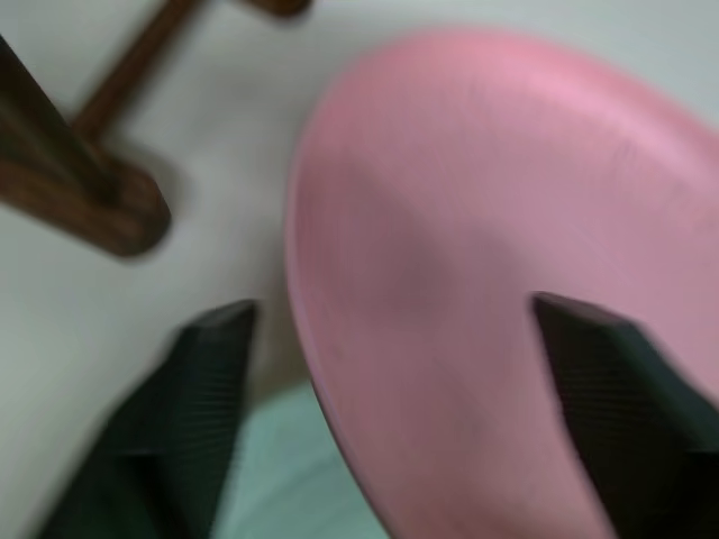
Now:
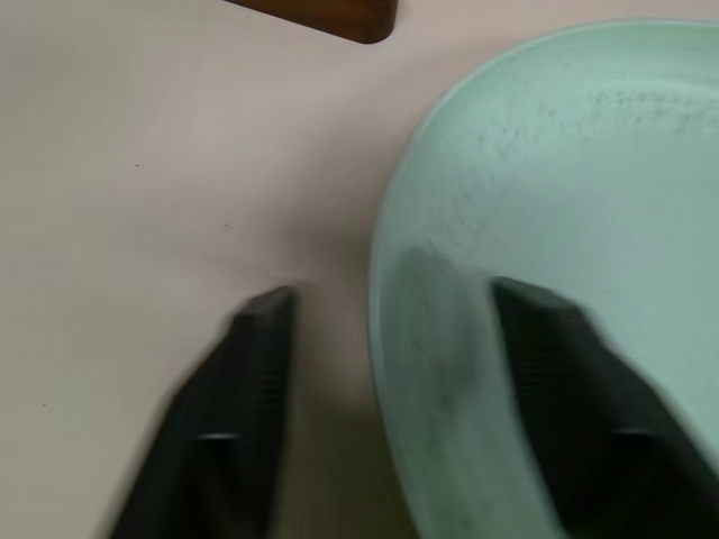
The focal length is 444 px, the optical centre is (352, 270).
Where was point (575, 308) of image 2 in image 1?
on the gripper
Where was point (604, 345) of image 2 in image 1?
on the gripper
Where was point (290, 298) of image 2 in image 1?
on the gripper
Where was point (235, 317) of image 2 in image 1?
on the gripper
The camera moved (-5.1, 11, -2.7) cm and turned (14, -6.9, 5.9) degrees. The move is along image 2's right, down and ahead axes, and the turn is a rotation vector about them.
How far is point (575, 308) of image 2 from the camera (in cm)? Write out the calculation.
Same point in image 1: it moves with the camera, so can't triangulate
Depth ≈ 7.8 cm
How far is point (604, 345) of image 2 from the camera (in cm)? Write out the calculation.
Same point in image 1: it moves with the camera, so can't triangulate
Depth ≈ 7.1 cm
